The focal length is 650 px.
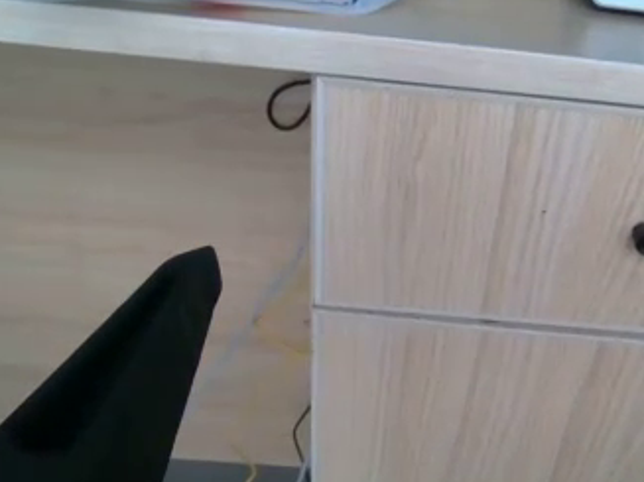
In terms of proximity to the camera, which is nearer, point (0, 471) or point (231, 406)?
point (0, 471)

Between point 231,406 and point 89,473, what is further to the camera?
point 231,406

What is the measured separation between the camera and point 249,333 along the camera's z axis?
1.01 meters

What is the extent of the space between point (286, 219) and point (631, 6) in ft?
1.98

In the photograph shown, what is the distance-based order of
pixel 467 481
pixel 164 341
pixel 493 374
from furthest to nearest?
pixel 467 481 → pixel 493 374 → pixel 164 341

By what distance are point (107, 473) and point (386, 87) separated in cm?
22.9

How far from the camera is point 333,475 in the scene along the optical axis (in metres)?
0.46

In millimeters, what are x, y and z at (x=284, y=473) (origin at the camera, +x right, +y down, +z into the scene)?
(-68, 411, 1126)

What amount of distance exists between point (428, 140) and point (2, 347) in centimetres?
100.8

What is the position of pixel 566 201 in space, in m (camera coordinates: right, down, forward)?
(0.119, -0.020, 0.305)

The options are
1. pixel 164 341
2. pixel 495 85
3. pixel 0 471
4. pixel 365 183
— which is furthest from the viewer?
pixel 365 183

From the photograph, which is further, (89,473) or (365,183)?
(365,183)

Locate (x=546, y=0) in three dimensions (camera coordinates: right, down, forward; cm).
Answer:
(11.8, -12.7, 33.6)

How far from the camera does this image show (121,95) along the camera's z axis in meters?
0.83

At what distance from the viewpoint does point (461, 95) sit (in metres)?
0.28

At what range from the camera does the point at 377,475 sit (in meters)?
0.45

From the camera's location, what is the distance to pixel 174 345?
0.11m

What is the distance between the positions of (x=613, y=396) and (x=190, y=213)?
652 mm

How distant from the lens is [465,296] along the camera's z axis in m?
0.35

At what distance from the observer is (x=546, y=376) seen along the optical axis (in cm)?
37.7

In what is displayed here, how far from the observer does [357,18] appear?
0.29 m

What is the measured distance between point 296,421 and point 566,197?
873 millimetres

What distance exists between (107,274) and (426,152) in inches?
30.63
